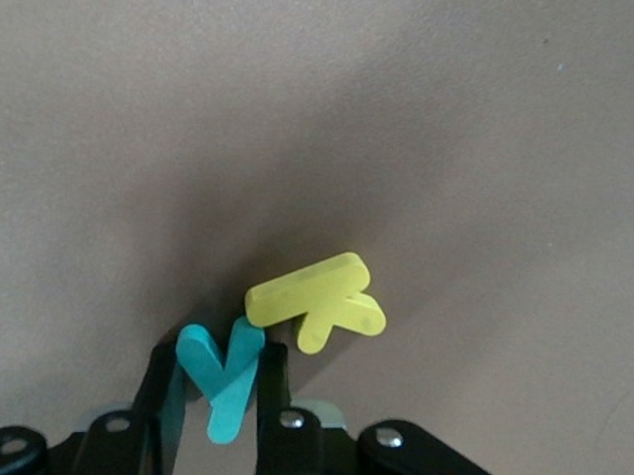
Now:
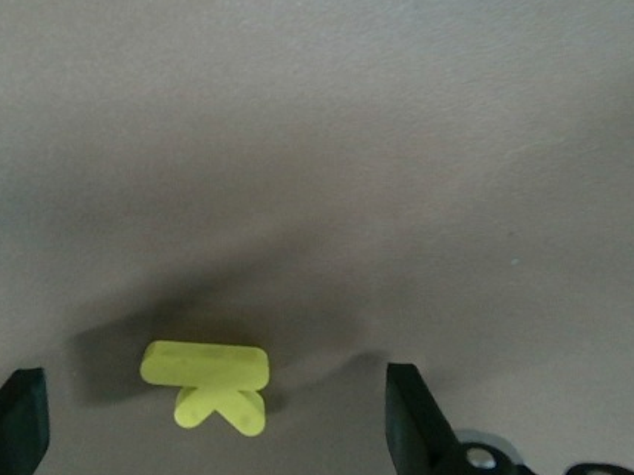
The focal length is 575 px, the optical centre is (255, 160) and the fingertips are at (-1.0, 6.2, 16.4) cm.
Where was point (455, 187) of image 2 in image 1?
[474, 18]
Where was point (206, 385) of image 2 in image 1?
[314, 306]
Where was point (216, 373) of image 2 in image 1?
[318, 291]
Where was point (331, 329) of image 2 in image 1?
[411, 205]
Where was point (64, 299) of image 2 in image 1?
[149, 284]
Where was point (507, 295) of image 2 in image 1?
[566, 102]
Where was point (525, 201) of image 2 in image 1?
[548, 3]
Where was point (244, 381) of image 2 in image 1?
[348, 287]
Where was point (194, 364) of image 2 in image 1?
[295, 292]
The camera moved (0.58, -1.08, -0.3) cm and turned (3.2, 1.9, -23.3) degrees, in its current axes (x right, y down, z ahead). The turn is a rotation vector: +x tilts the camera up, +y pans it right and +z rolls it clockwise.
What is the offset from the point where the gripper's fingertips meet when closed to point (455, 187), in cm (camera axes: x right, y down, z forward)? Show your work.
Same point in image 1: (474, 18)
Lens distortion: small
Corrected for the turn = (474, 18) rotated by (-3.2, -1.9, 23.3) degrees = (482, 144)
Parallax in y = 144 - 187 = -43 px
Pixels from centre = 144 - 160 = -16 px
Depth = (focal length * move down - pixels from centre * move ahead) / parallax = (575 * (-1.08) - (-16) * (-0.3)) / (-43) = (-621 - 4.8) / (-43) = -625.8 / (-43) = 14.6 cm
Right of the camera = (x - centre x) * depth / focal length = (455 - 255) * 14.6 / 575 = 5.1 cm
Down from the camera = (y - centre y) * depth / focal length = (187 - 160) * 14.6 / 575 = 0.7 cm
From the fingertips = (right, down, depth) - fingertips = (5.1, 0.7, 14.6) - (-1.0, 6.2, 16.4) = (6.1, -5.5, -1.8) cm
Is that point where the fingertips would close? no
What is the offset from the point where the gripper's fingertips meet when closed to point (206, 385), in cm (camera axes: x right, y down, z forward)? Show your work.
Same point in image 1: (314, 306)
Lens distortion: small
Corrected for the turn = (314, 306) rotated by (-3.2, -1.9, 23.3) degrees = (226, 348)
Parallax in y = 348 - 385 = -37 px
Pixels from centre = 348 - 160 = 188 px
Depth = (focal length * move down - pixels from centre * move ahead) / parallax = (575 * (-1.08) - 188 * (-0.3)) / (-37) = (-621 - (-56.4)) / (-37) = -564.6 / (-37) = 15.3 cm
Right of the camera = (x - centre x) * depth / focal length = (206 - 255) * 15.3 / 575 = -1.3 cm
Down from the camera = (y - centre y) * depth / focal length = (385 - 160) * 15.3 / 575 = 6.0 cm
From the fingertips = (right, down, depth) - fingertips = (-1.3, 6.0, 15.3) - (-1.0, 6.2, 16.4) = (-0.3, -0.2, -1.1) cm
Is that point where the fingertips would close? yes
